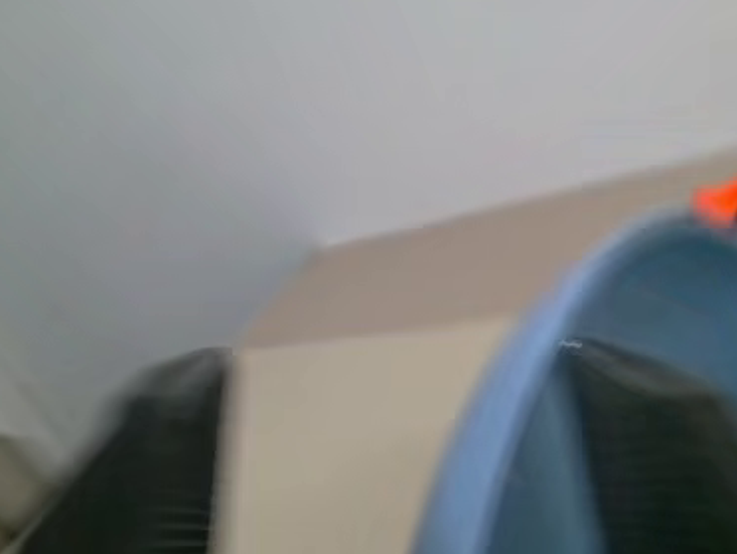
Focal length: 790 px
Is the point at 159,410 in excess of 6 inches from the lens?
no

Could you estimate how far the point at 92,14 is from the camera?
It's about 33.0 inches away.

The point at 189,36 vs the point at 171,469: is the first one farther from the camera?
yes

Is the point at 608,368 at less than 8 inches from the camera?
yes

